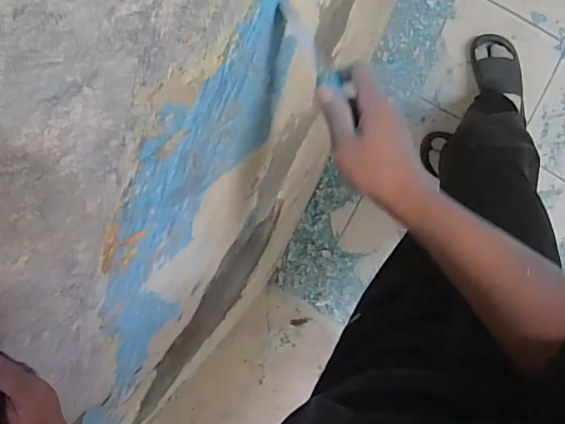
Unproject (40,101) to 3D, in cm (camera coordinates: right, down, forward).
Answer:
(-11.6, -5.3, 22.4)

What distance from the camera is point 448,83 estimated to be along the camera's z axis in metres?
1.23

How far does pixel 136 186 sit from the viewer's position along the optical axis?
14.82 inches

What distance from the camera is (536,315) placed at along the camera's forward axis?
0.37 m

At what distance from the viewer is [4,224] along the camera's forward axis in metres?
0.25

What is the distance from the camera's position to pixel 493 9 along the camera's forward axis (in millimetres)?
1120

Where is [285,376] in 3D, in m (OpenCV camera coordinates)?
(0.014, 0.437, 1.319)

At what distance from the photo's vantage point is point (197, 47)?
0.35 meters

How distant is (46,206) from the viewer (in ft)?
0.91

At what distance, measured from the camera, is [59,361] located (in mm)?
408

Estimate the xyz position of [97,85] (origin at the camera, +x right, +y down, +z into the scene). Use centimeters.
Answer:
(-10.1, -6.9, 26.2)

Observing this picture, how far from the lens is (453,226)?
408 millimetres

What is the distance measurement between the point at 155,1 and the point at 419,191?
0.867 ft
